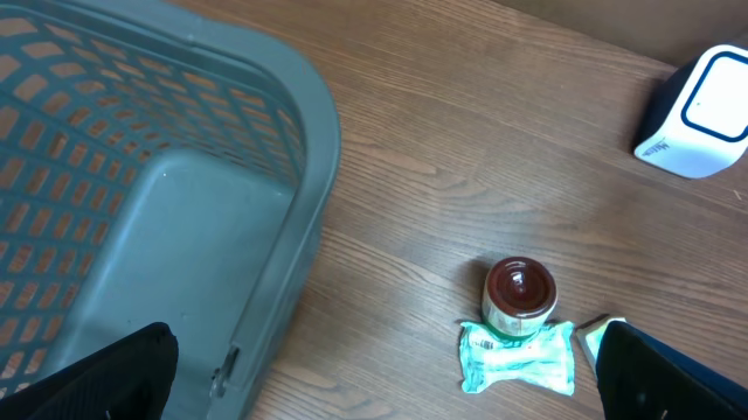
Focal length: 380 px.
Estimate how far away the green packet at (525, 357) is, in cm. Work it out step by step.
Physical span ≈ 12.0 cm
Edge pixels: (459, 357), (573, 358)
Apparent span = sqrt((573 - 459)^2 + (358 - 357)^2) = 114 px
Depth = focal length * physical span / apparent span = 380 * 12.0 / 114 = 40.0 cm
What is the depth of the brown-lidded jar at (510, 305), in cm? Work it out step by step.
Physical span ≈ 8.0 cm
Edge pixels: (496, 329), (538, 263)
Apparent span = sqrt((538 - 496)^2 + (329 - 263)^2) = 78 px
Depth = focal length * physical span / apparent span = 380 * 8.0 / 78 = 39.0 cm
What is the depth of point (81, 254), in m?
0.407
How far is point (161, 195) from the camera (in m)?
0.453
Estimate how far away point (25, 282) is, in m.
0.352
